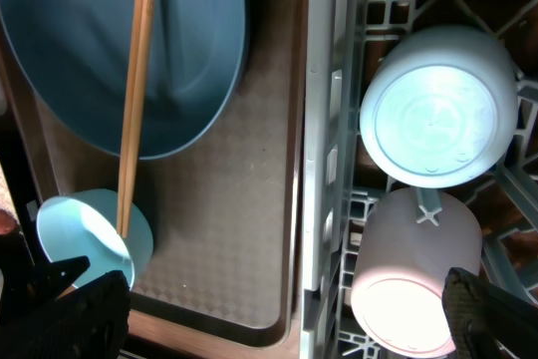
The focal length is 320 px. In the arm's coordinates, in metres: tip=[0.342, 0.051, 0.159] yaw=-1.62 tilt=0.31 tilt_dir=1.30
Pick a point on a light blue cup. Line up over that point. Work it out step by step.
Light blue cup: pixel (440, 104)
Where the gripper would land: (323, 198)
Offset right in the picture: about 0.044 m
Offset up in the picture: about 0.050 m
Picture right, in the arm's axes = (cos(yaw), sin(yaw)) = (cos(-1.62), sin(-1.62)) = (-0.049, -0.999)
Picture up, in the arm's axes = (-sin(yaw), cos(yaw)) = (0.999, -0.049)
Move = offset right * picture right + offset up * picture up = 0.044 * (-0.049, -0.999) + 0.050 * (0.999, -0.049) = (0.048, -0.046) m
New position = tip + move = (0.342, 0.051) + (0.048, -0.046) = (0.390, 0.005) m
Length of the move = sqrt(0.048^2 + (-0.046)^2) = 0.066 m
Lined up already (within 0.02 m)? 0.066 >= 0.02, so no
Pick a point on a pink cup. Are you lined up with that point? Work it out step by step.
Pink cup: pixel (416, 269)
Where the gripper would land: (323, 198)
Offset right in the picture: about 0.048 m
Offset up in the picture: about -0.030 m
Picture right, in the arm's axes = (cos(yaw), sin(yaw)) = (cos(-1.62), sin(-1.62)) = (-0.049, -0.999)
Picture up, in the arm's axes = (-sin(yaw), cos(yaw)) = (0.999, -0.049)
Move = offset right * picture right + offset up * picture up = 0.048 * (-0.049, -0.999) + (-0.030) * (0.999, -0.049) = (-0.032, -0.046) m
New position = tip + move = (0.342, 0.051) + (-0.032, -0.046) = (0.310, 0.005) m
Length of the move = sqrt((-0.032)^2 + (-0.046)^2) = 0.056 m
Lined up (within 0.02 m)? 0.056 >= 0.02, so no
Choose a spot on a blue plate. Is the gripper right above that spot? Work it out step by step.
Blue plate: pixel (73, 60)
Where the gripper would land: (323, 198)
Offset right in the picture: about -0.236 m
Offset up in the picture: about 0.063 m
Picture right, in the arm's axes = (cos(yaw), sin(yaw)) = (cos(-1.62), sin(-1.62)) = (-0.049, -0.999)
Picture up, in the arm's axes = (-sin(yaw), cos(yaw)) = (0.999, -0.049)
Move = offset right * picture right + offset up * picture up = -0.236 * (-0.049, -0.999) + 0.063 * (0.999, -0.049) = (0.075, 0.233) m
New position = tip + move = (0.342, 0.051) + (0.075, 0.233) = (0.417, 0.284) m
Length of the move = sqrt(0.075^2 + 0.233^2) = 0.245 m
Lined up (within 0.02 m)? 0.245 >= 0.02, so no
